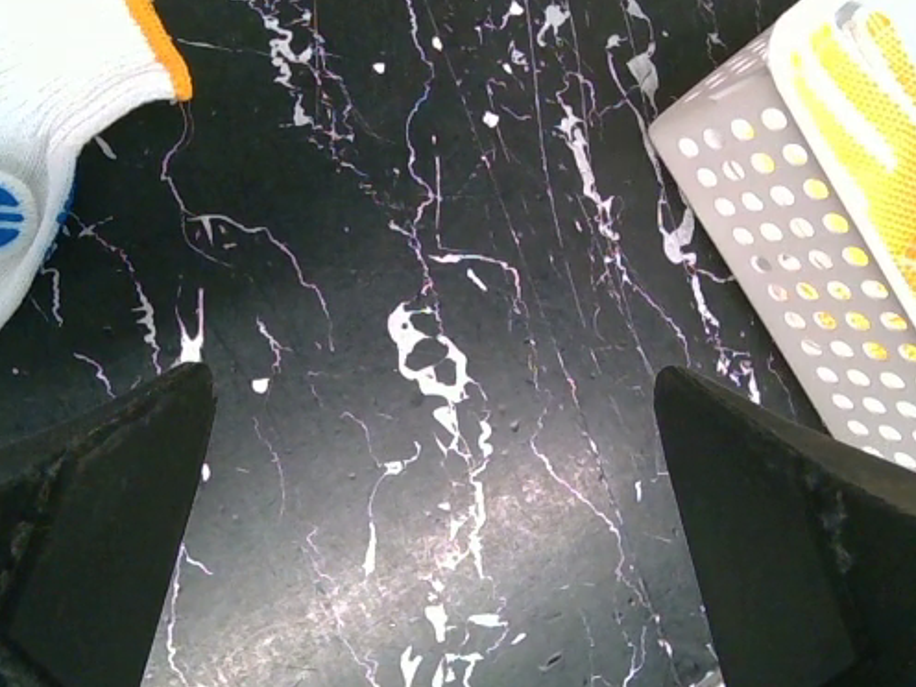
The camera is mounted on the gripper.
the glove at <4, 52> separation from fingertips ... 17.6 centimetres
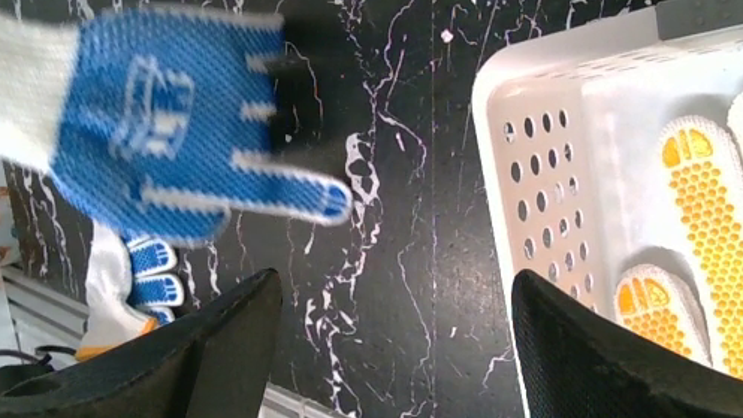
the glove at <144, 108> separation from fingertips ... 20.0 centimetres
